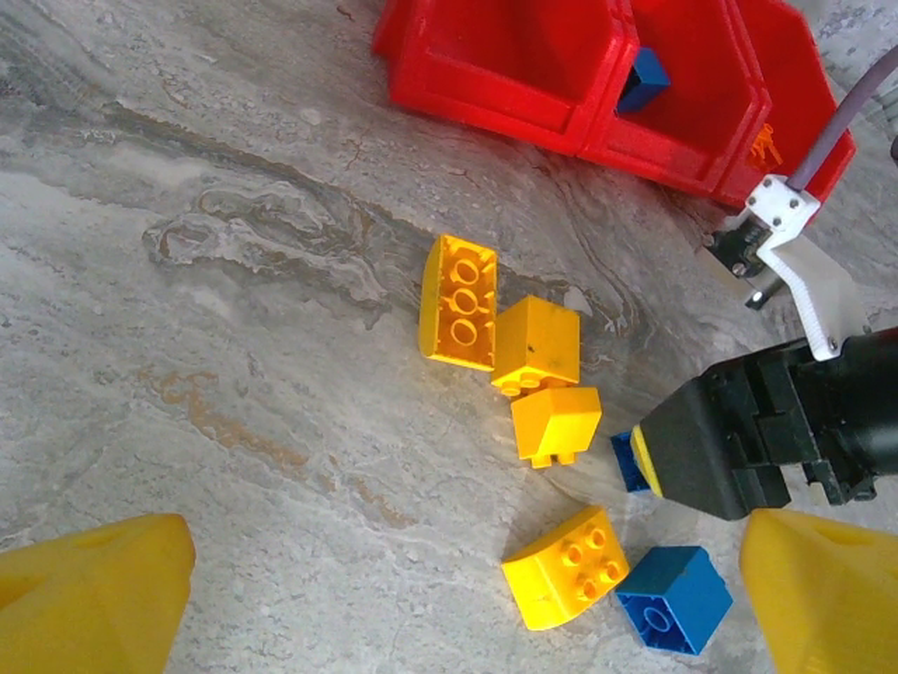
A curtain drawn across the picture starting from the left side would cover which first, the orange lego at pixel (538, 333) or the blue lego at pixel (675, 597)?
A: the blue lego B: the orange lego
B
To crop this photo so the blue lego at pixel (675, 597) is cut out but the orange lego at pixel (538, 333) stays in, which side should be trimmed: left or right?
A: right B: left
A
